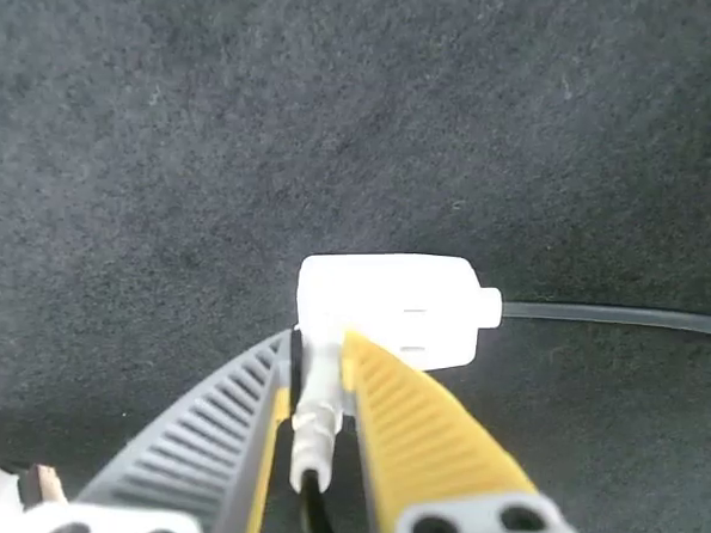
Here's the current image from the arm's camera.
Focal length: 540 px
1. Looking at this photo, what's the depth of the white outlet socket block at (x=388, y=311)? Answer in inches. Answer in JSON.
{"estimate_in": 5.9}
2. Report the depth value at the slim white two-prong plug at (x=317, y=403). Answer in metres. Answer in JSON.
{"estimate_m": 0.125}
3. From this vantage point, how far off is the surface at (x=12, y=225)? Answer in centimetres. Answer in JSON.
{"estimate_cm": 15.4}
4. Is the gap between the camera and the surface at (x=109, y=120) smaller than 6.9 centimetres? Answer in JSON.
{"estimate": false}
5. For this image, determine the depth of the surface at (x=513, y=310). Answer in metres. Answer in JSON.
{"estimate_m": 0.172}
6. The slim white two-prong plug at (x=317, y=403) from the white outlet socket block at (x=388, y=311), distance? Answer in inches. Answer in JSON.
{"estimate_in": 1.5}
